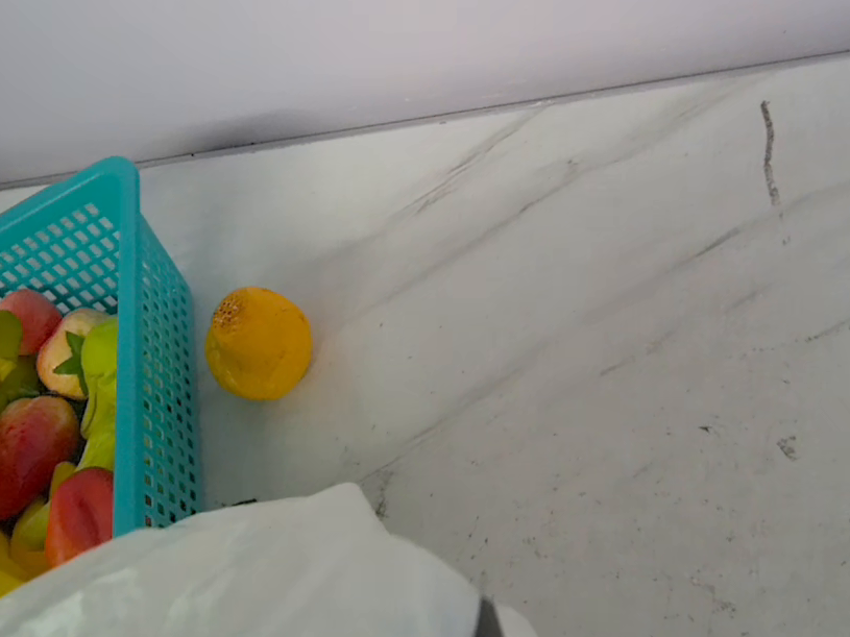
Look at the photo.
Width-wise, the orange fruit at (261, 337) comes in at seven centimetres.
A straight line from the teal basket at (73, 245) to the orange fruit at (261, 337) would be nineteen centimetres long.
